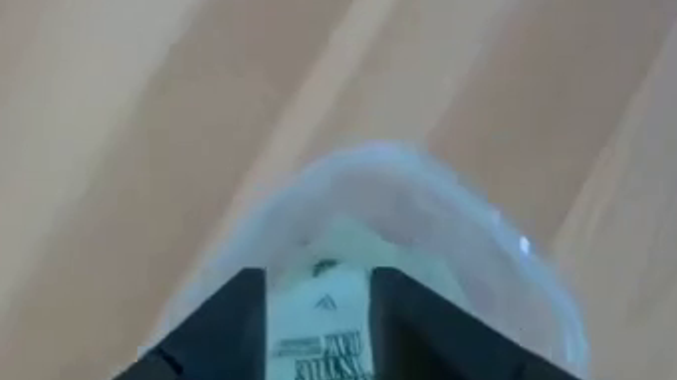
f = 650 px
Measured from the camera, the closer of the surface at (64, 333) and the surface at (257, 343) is the surface at (257, 343).
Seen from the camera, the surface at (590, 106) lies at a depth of 22.2cm.
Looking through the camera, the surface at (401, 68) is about 22.2cm away.
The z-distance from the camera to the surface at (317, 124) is 21.8cm.
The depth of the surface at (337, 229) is 21.0cm.
